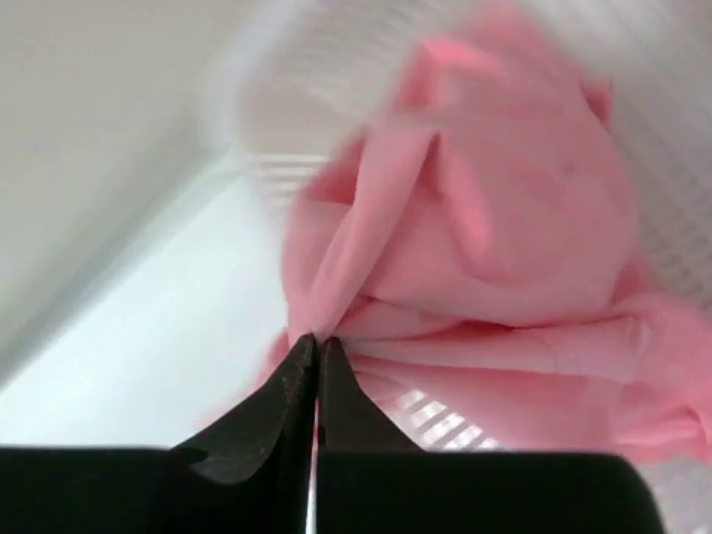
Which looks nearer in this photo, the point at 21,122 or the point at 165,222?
the point at 21,122

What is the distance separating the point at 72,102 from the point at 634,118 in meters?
0.328

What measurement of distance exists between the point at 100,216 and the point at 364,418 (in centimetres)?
43.3

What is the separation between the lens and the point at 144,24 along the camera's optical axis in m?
0.322

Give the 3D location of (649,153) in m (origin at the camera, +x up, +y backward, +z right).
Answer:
(0.063, -0.323, 0.163)

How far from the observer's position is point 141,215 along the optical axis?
494 mm

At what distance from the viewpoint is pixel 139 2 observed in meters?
0.307

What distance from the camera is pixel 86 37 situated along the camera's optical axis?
30.7 centimetres

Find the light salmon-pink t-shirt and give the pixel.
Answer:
(505,236)

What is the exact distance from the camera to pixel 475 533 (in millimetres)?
31

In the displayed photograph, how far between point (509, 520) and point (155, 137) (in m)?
0.426

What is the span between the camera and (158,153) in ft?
1.427

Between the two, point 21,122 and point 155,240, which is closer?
point 21,122

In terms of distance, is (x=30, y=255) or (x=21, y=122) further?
(x=30, y=255)

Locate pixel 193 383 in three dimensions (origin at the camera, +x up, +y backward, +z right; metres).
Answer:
(-0.096, -0.474, -0.135)

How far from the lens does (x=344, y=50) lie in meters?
0.352

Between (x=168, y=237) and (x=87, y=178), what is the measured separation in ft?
0.303

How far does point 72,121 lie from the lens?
1.168 feet
